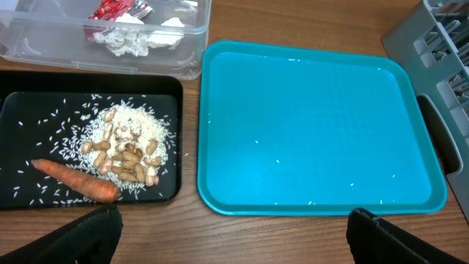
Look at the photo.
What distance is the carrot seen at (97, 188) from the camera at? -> 29.4 centimetres
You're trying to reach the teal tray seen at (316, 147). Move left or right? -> right
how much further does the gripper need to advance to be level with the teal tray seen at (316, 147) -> 27.7 centimetres
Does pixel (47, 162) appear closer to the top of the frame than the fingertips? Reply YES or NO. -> YES
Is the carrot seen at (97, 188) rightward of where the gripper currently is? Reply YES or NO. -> NO
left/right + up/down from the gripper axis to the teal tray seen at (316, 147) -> right 13.6 centimetres, down 12.6 centimetres
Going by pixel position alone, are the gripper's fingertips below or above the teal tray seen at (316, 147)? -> below
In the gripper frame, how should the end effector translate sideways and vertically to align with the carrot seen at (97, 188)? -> left 17.2 centimetres, down 11.9 centimetres
